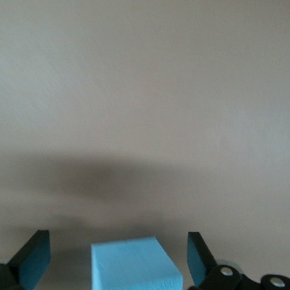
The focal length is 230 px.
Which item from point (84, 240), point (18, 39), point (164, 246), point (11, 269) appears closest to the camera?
point (11, 269)

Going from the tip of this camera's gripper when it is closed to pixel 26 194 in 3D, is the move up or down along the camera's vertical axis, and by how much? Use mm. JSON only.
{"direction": "up", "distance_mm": 26}

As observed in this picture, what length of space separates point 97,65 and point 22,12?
6.4cm

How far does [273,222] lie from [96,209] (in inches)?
6.96

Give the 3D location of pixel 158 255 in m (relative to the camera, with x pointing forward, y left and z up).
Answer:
(0.163, -0.009, -0.078)

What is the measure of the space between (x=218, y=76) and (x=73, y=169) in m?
0.145

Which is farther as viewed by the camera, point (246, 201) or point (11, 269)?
point (246, 201)

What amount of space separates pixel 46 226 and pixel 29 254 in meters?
0.065

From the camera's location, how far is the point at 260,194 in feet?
0.757

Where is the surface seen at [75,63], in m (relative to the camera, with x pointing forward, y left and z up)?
(0.175, 0.052, 0.061)

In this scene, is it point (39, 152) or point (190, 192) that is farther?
point (190, 192)

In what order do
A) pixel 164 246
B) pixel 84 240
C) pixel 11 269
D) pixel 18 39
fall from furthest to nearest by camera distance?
pixel 164 246
pixel 84 240
pixel 18 39
pixel 11 269

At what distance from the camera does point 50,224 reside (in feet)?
0.594

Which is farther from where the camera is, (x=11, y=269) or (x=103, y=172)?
(x=103, y=172)

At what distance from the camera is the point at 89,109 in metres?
0.181

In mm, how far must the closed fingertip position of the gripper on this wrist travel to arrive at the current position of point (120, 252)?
13

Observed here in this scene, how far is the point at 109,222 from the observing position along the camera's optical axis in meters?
0.194

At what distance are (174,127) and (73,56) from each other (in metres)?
0.098

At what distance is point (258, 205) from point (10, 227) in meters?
0.222

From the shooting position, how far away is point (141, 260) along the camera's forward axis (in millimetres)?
158

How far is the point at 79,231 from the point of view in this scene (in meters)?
0.187

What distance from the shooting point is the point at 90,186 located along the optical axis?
0.186m

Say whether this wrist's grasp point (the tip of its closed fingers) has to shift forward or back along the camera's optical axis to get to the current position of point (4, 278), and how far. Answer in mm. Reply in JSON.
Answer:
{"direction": "back", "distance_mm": 67}

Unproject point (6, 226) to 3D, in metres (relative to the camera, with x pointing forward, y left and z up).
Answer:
(0.176, 0.109, -0.064)

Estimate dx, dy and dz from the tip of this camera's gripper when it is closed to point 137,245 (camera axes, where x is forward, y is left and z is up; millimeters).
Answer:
(12, -12, -12)

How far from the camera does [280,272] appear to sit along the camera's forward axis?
0.246 meters

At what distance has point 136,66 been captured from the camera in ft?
0.623
